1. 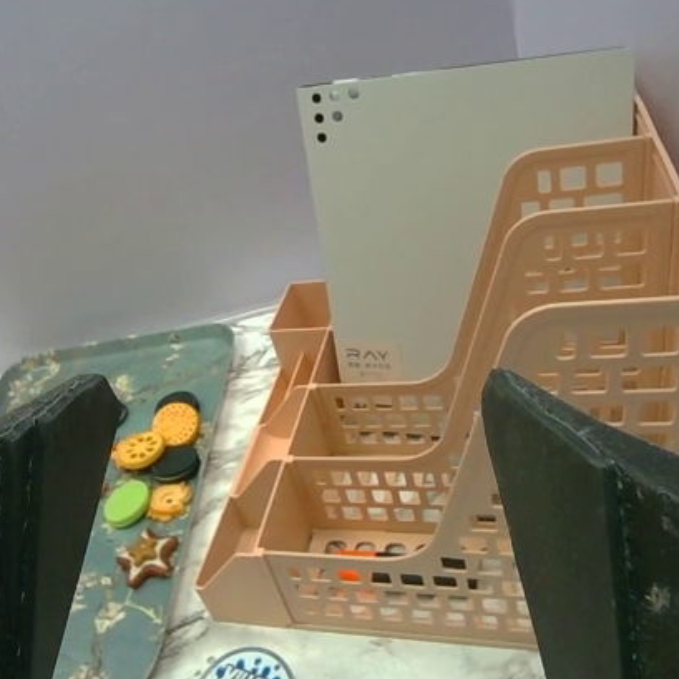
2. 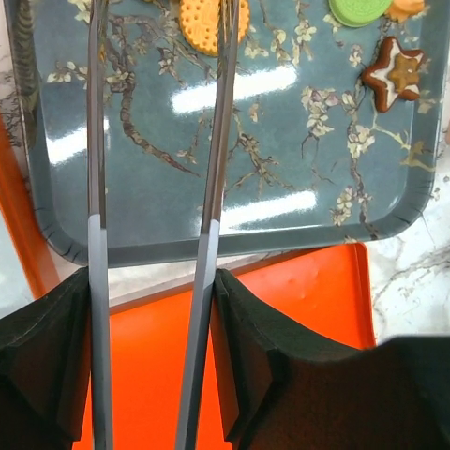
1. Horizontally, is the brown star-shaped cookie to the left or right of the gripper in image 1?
Left.
